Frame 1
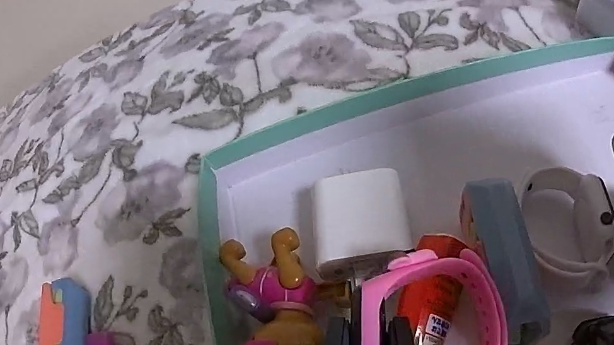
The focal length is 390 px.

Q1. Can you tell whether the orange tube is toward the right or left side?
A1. right

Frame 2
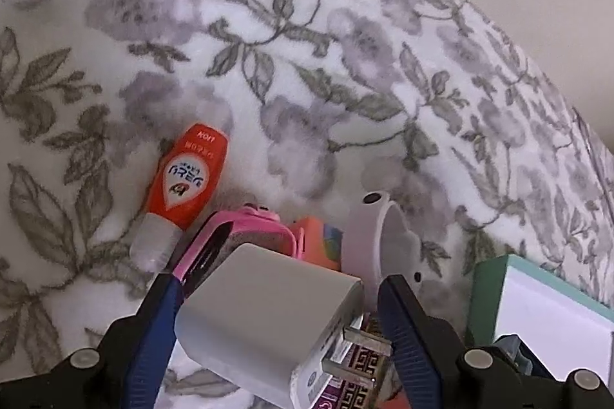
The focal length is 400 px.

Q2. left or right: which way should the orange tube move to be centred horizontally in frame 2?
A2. right

